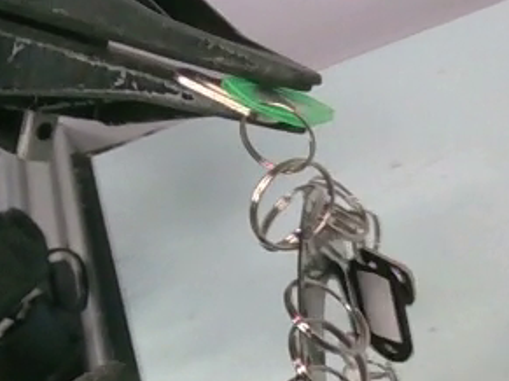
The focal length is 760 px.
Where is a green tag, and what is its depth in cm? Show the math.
Position in the image: (264, 100)
Edges: (224, 91), (331, 118)
Apparent size = sqrt((331 - 224)**2 + (118 - 91)**2) = 110 px
True size ~ 2.8 cm
Depth = focal length * true size / apparent size = 760 * 2.8 / 110 = 19.3 cm
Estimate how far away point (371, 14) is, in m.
0.790
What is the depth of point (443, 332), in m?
0.497
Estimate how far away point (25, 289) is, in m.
0.452
